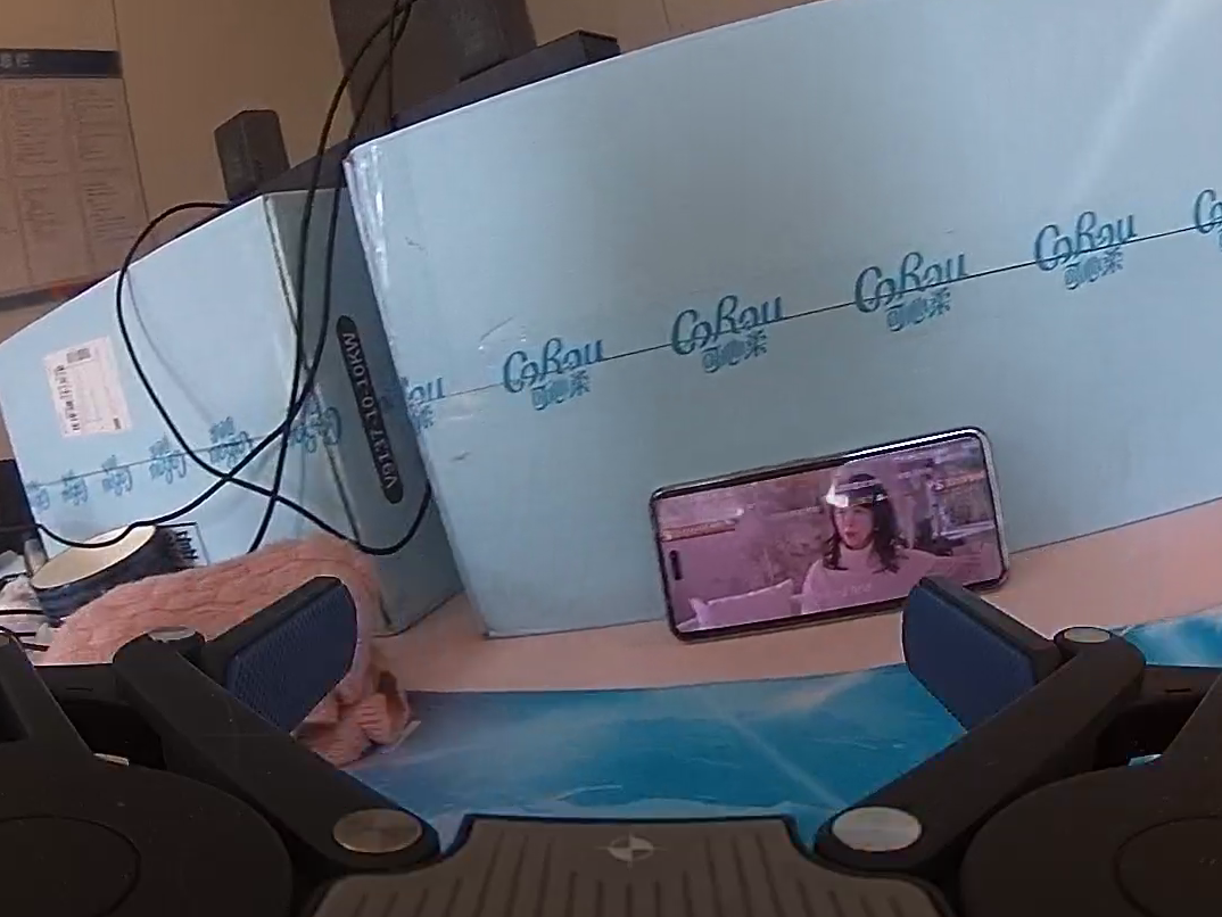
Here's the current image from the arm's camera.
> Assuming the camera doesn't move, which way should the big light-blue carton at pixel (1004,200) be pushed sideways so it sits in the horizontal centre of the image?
Left
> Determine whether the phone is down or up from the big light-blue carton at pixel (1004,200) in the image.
Down
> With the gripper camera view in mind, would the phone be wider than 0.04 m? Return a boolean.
True
